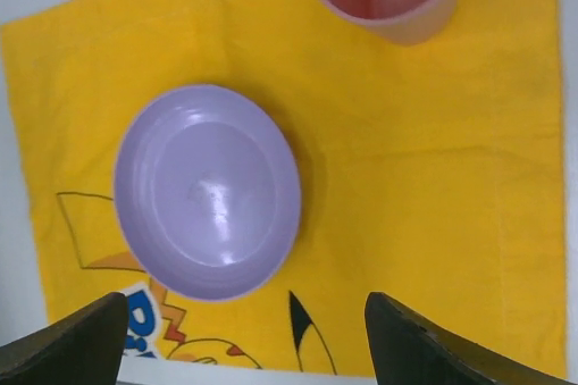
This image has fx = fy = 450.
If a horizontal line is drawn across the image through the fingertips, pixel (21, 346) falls below it.
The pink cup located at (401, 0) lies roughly 29.4 cm from the fingertips.
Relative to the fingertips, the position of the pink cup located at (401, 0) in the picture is higher.
